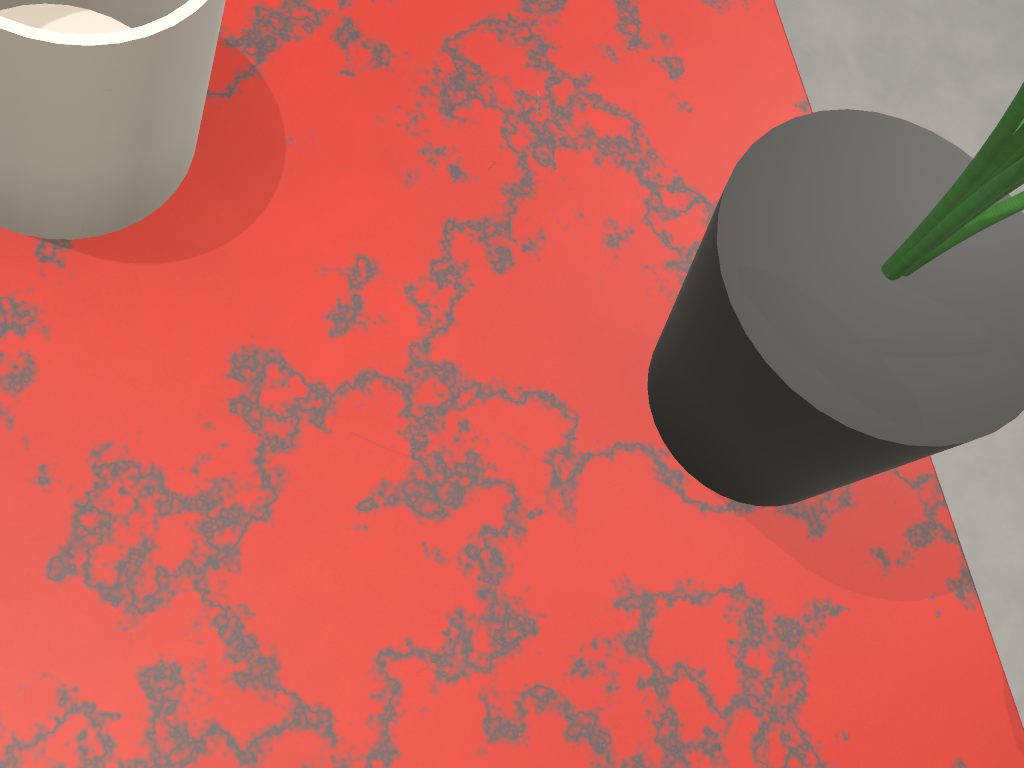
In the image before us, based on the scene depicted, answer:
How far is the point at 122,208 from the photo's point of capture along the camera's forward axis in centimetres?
42.7

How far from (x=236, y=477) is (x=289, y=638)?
0.148ft

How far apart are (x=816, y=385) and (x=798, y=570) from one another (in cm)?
9.3

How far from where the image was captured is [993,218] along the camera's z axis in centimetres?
37.9

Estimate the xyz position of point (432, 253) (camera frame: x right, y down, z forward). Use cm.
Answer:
(-2.3, -3.8, 46.2)

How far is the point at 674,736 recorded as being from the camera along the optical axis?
0.424 m

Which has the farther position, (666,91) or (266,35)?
(666,91)

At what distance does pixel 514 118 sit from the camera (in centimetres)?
49.0

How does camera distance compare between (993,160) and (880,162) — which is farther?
(880,162)

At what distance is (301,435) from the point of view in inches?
16.87

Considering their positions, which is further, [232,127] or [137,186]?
[232,127]

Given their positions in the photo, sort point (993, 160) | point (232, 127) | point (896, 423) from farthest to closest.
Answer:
point (232, 127)
point (896, 423)
point (993, 160)

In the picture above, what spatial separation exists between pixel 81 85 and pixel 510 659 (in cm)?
18.0

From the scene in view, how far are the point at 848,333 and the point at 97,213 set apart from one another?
0.198 metres

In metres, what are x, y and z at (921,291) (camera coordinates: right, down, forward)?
(0.102, -0.023, 0.399)

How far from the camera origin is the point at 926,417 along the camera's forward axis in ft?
1.260

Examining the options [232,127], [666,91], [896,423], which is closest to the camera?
[896,423]

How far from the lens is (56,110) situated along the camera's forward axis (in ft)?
1.229

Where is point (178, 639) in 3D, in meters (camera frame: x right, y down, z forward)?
(-0.083, 0.064, 0.398)

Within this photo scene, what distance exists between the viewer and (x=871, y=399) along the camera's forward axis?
0.382m

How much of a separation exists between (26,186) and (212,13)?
7.1 cm

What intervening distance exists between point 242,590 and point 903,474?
0.660 ft

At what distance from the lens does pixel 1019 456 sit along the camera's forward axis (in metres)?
1.319
